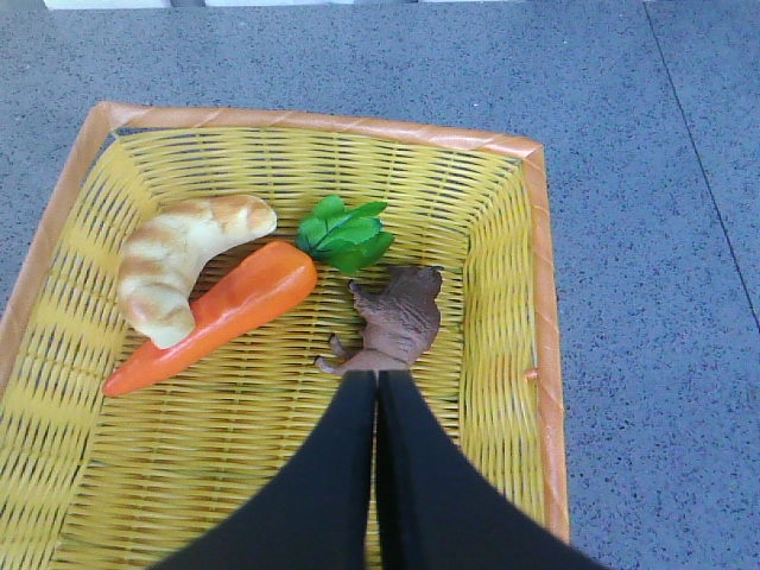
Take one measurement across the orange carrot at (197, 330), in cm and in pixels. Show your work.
Real size ≈ 14.4 cm
Endpoints: (104, 393), (309, 256)
Apparent size = √((309 − 104)² + (393 − 256)²) = 247 px
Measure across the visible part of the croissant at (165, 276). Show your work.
Real size ≈ 10.2 cm
Endpoints: (129, 322), (232, 195)
Apparent size = √((232 − 129)² + (322 − 195)²) = 164 px
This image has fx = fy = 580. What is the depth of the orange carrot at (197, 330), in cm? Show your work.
Distance from the camera = focal length × real size / apparent size = 580 × 14.4 / 247 = 33.8 cm
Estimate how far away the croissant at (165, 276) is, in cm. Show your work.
Distance from the camera = focal length × real size / apparent size = 580 × 10.2 / 164 = 36.1 cm
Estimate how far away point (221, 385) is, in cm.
36.1
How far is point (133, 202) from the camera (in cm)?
37.5
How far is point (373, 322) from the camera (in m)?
0.36
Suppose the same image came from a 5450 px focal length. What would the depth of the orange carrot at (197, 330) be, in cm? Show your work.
Distance from the camera = focal length × real size / apparent size = 5450 × 14.4 / 247 = 317.7 cm
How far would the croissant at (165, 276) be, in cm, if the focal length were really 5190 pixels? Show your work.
Distance from the camera = focal length × real size / apparent size = 5190 × 10.2 / 164 = 322.8 cm
